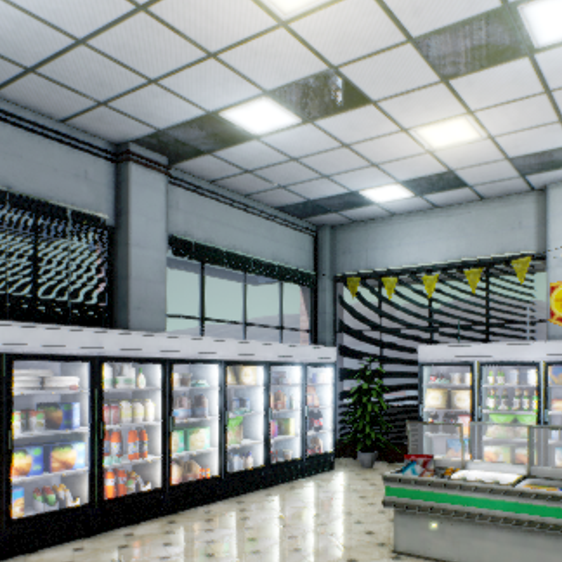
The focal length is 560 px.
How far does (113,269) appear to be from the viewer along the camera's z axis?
8071 millimetres

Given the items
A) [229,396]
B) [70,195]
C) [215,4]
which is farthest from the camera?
[229,396]

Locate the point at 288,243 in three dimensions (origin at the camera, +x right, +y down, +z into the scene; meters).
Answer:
(0.18, -0.65, 11.45)

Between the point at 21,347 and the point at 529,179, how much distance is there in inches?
316

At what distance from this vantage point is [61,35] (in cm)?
583

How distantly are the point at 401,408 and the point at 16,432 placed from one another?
7599mm

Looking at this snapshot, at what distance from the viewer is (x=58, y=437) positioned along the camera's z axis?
21.1ft

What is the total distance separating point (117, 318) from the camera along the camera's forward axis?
7904mm

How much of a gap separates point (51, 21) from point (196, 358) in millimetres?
3961

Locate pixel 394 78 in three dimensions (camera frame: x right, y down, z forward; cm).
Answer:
(126, -213, 643)

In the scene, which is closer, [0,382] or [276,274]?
[0,382]

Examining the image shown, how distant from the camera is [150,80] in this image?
21.6 ft

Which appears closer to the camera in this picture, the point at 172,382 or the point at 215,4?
the point at 215,4

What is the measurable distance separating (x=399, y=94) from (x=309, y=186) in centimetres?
328

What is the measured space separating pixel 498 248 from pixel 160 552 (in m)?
7.82

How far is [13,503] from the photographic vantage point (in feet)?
18.4

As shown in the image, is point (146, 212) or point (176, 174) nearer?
point (146, 212)

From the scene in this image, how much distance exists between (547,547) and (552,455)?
478cm

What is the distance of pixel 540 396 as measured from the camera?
8.21 m

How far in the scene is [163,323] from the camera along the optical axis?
8254 mm

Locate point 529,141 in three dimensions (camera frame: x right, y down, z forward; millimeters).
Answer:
(3456, -1858, 7916)

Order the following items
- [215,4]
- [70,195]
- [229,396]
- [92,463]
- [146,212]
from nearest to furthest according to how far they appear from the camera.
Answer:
1. [215,4]
2. [92,463]
3. [70,195]
4. [146,212]
5. [229,396]

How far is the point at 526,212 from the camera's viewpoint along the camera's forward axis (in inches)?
391
